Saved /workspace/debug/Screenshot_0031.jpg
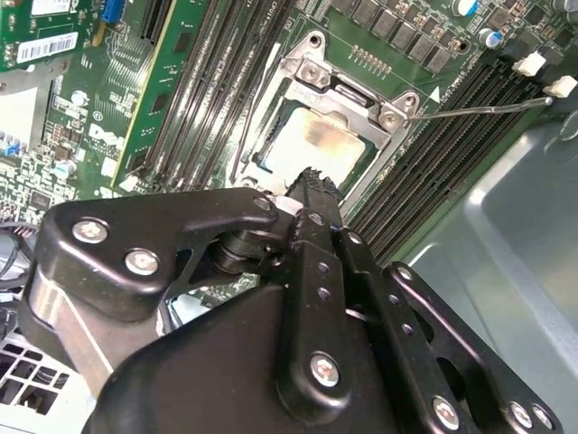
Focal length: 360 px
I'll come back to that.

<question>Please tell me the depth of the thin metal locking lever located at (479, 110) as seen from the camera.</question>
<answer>17.8 centimeters</answer>
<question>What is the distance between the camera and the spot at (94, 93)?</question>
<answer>18.4 centimeters</answer>
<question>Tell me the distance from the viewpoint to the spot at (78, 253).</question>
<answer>6.3 centimeters</answer>
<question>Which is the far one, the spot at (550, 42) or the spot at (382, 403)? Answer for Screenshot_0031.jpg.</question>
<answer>The spot at (550, 42)</answer>
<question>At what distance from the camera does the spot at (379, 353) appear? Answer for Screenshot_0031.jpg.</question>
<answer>8.0 centimeters</answer>
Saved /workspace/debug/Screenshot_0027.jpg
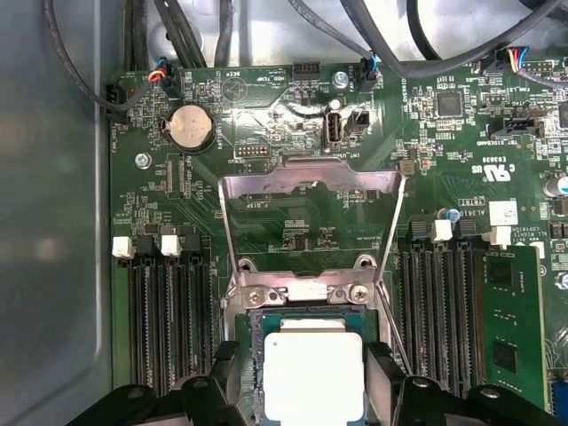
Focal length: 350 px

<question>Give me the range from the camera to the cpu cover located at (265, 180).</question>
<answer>16.2 centimeters</answer>
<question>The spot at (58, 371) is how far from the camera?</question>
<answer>12.7 centimeters</answer>
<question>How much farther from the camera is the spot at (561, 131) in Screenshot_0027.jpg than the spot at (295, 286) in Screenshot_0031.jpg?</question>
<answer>8.4 centimeters</answer>
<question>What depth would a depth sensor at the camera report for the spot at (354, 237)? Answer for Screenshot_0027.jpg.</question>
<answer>16.4 centimeters</answer>
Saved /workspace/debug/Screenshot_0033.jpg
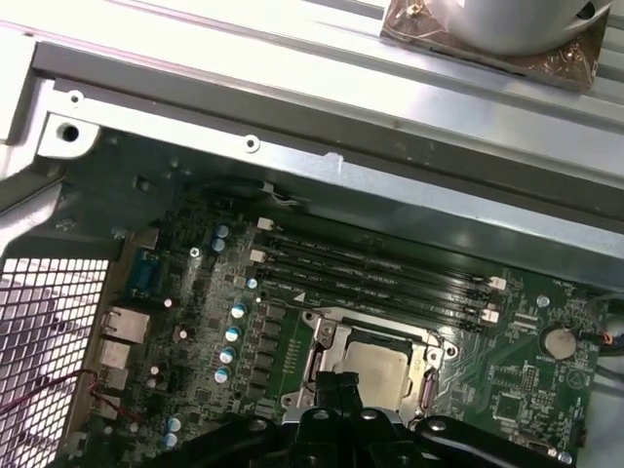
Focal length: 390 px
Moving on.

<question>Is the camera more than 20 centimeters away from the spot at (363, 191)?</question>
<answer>No</answer>
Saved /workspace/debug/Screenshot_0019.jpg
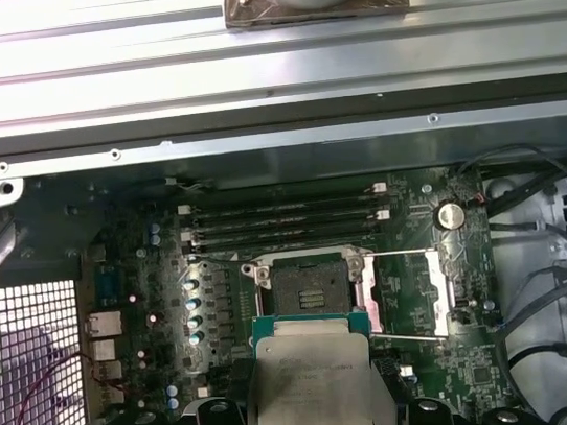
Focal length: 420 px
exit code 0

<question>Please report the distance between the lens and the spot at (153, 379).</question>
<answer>31.4 centimeters</answer>
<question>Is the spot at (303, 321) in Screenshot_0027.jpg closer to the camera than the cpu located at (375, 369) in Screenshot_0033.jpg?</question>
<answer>Yes</answer>
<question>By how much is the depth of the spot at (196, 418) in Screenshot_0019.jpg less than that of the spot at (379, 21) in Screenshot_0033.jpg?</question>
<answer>18.0 centimeters</answer>
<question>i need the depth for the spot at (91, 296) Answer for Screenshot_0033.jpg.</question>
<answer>20.3 centimeters</answer>
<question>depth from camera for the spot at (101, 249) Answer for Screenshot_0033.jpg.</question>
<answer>20.1 centimeters</answer>
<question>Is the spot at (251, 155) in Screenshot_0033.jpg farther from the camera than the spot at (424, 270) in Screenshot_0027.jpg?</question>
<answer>No</answer>
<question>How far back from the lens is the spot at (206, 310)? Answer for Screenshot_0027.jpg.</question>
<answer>16.0 centimeters</answer>
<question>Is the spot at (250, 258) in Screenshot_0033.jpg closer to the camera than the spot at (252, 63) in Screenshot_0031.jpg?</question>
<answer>No</answer>
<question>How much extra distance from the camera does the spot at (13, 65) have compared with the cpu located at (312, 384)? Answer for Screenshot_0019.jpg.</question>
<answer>21.4 centimeters</answer>
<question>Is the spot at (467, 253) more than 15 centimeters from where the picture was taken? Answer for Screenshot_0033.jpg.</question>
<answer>Yes</answer>
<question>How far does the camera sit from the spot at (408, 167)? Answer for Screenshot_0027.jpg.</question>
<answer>16.4 centimeters</answer>
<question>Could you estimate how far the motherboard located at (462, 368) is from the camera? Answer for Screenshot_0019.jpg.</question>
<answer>31.0 centimeters</answer>
